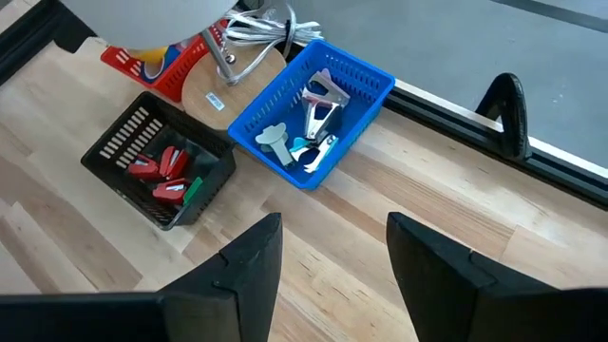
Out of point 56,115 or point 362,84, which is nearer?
point 362,84

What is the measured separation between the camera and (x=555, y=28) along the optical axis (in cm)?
133.4

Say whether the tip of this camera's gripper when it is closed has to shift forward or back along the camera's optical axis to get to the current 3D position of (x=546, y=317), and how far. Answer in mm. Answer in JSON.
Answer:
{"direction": "back", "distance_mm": 65}

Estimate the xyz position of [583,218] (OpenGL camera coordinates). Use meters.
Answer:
(0.260, -0.046, -0.288)

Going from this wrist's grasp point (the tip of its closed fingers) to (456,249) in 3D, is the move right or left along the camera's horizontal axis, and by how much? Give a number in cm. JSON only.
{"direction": "right", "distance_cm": 2.6}

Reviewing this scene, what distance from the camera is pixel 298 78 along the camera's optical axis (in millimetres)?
366

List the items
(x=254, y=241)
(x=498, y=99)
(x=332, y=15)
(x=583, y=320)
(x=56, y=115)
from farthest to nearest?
(x=332, y=15), (x=56, y=115), (x=498, y=99), (x=254, y=241), (x=583, y=320)

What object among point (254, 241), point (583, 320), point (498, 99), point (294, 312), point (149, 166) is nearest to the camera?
point (583, 320)

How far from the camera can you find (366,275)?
0.303 m

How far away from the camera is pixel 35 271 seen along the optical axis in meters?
0.365

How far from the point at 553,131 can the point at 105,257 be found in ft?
4.743

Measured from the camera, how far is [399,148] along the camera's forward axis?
13.70 inches

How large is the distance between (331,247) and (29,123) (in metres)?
0.495

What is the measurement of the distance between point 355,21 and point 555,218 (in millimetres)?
1490

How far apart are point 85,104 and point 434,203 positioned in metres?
0.508

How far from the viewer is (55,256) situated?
36.9 centimetres

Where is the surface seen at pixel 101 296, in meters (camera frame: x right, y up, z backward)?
(-0.024, -0.015, -0.036)

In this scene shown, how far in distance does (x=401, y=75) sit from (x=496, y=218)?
1.207m

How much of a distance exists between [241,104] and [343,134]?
0.127m

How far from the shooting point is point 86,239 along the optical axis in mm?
370

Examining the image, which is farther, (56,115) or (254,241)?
(56,115)

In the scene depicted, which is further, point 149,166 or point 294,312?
point 149,166

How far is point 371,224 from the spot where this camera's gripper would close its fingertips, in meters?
0.223

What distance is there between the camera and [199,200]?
322mm

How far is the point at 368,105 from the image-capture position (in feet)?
1.202

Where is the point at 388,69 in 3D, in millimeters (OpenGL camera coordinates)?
(360, 465, -1412)

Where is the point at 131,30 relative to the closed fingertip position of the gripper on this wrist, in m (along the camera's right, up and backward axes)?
(-0.138, 0.119, -0.109)
